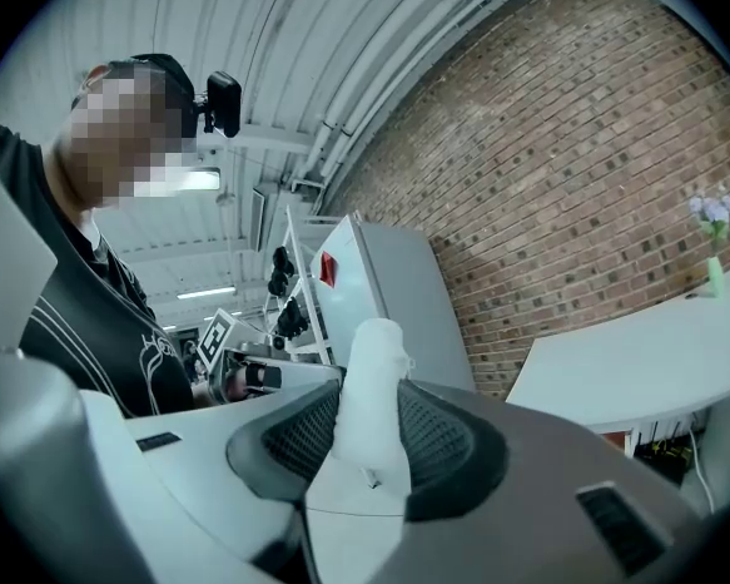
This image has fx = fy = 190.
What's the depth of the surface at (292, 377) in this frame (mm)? Roughly 174 mm from the viewpoint.
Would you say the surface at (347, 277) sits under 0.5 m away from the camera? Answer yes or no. no
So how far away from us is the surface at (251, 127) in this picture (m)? I'd estimate 1.226 m.
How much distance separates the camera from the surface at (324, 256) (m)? Roughly 0.981 m.
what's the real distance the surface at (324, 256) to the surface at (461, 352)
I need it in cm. ~96.1 cm
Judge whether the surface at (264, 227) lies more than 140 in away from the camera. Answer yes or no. no
